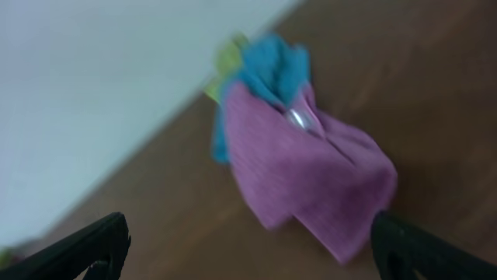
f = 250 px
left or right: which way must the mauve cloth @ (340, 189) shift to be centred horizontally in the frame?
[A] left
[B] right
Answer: [A]
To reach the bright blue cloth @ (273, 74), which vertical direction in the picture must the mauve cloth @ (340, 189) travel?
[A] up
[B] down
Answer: [A]
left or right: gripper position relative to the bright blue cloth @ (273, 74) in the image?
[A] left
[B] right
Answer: [A]
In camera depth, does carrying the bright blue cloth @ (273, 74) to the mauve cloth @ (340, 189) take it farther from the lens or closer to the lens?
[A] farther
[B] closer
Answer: [B]
